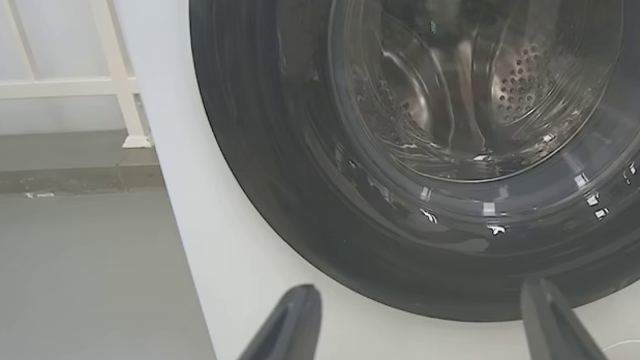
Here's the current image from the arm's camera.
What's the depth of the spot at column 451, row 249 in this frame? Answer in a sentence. From the lens, the spot at column 451, row 249 is about 458 millimeters away.
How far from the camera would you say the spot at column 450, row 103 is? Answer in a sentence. Along the camera's viewing axis, the spot at column 450, row 103 is 476 millimeters out.
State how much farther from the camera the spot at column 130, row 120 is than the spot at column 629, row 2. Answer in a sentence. With the spot at column 629, row 2 set to zero depth, the spot at column 130, row 120 sits at 825 millimeters.
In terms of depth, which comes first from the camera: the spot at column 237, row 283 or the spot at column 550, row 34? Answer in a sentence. Between the spot at column 237, row 283 and the spot at column 550, row 34, the one closer to the camera is the spot at column 550, row 34.
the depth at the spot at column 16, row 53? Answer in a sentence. In this image, the depth of the spot at column 16, row 53 is roughly 1168 millimeters.
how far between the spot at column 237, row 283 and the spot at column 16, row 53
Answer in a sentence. The distance of the spot at column 237, row 283 from the spot at column 16, row 53 is about 904 millimeters.
